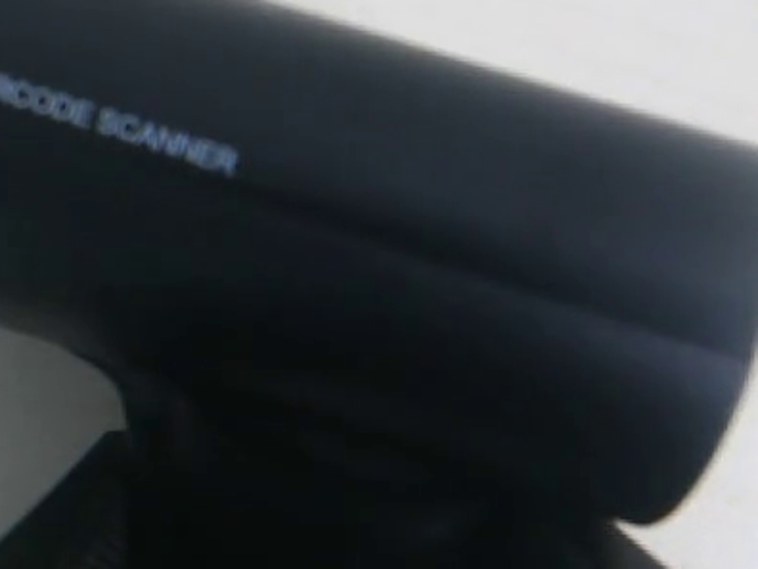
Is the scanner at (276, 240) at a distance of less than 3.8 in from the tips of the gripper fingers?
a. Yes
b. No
a. Yes
